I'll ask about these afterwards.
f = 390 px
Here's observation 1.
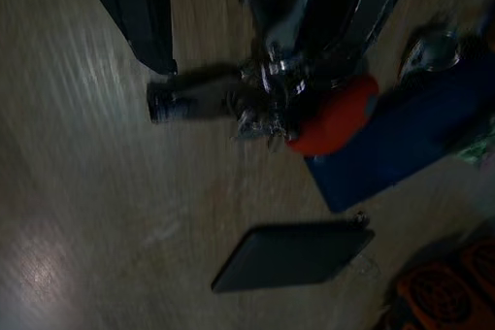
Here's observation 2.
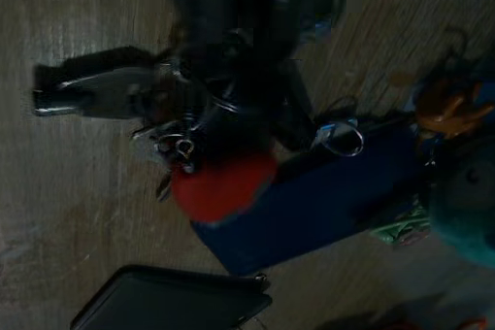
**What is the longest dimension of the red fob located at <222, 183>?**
Roughly 3.7 cm.

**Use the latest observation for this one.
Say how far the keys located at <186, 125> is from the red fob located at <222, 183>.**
I get 2.5 cm.

